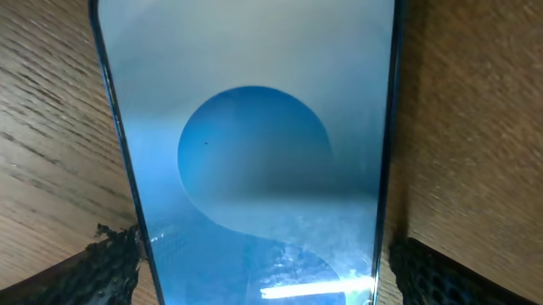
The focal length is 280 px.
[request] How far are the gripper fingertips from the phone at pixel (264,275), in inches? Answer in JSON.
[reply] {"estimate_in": 0.4}
